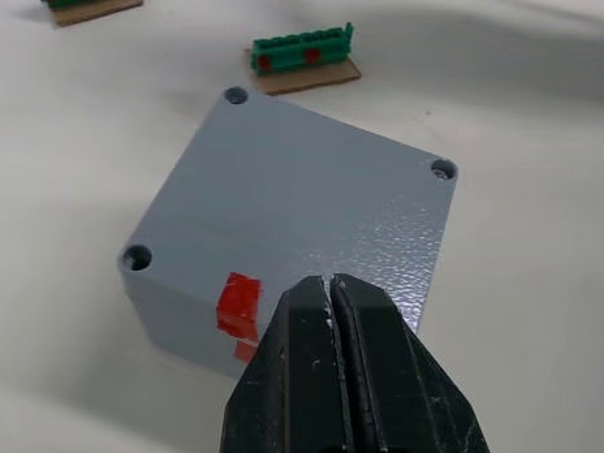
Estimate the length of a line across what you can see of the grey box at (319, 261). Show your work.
Real size ≈ 7.3 cm
Opposite edges: (152, 202), (426, 299)
Size in the image = √((426 - 152)² + (299 - 202)²) = 291 px
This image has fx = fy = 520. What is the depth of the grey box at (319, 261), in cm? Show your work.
Distance = focal length · real size / size in the image = 520 · 7.3 / 291 = 13.0 cm
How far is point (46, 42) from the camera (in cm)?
25.2
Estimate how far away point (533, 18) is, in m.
0.297
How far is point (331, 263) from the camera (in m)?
0.126
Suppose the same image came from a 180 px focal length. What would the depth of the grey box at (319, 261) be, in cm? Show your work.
Distance = focal length · real size / size in the image = 180 · 7.3 / 291 = 4.5 cm
